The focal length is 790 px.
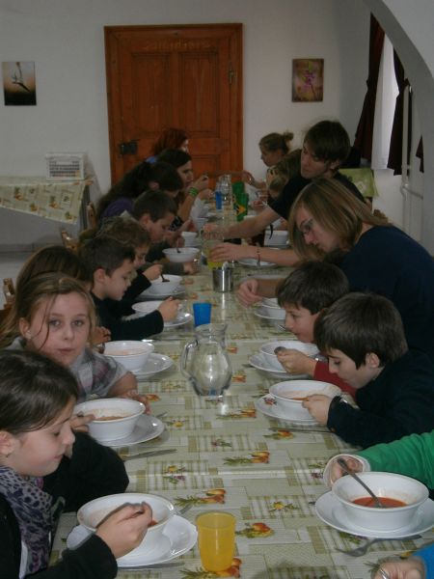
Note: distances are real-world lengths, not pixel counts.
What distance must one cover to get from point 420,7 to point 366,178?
3857mm

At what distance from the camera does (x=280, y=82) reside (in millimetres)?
8039

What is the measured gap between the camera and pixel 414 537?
1.34 meters

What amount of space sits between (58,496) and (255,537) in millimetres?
397

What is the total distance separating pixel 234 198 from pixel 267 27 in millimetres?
2725

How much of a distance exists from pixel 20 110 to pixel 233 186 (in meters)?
3.21

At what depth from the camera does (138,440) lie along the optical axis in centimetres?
178

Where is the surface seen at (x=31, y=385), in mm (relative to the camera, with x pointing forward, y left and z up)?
(1385, 326, -168)

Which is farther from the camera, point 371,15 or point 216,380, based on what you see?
point 371,15

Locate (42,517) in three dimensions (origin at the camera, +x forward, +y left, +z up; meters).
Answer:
(1.39, 0.31, -0.40)

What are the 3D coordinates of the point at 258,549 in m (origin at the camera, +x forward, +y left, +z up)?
(1.33, -0.07, -0.44)

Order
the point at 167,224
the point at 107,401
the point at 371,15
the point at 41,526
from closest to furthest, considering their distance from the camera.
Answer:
the point at 41,526, the point at 107,401, the point at 167,224, the point at 371,15

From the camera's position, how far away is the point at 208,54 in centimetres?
800

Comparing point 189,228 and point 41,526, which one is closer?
point 41,526

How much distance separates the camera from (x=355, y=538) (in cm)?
135

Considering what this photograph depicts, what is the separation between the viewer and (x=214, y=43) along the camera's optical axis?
793 cm

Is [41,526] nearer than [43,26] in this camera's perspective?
Yes

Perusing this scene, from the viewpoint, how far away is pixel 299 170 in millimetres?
4648

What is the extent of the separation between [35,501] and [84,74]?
23.6 ft

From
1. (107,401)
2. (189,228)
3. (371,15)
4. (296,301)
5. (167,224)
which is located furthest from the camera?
(371,15)

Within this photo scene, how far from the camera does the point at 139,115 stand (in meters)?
8.16

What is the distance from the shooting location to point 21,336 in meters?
2.05

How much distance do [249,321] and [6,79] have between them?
6.04m
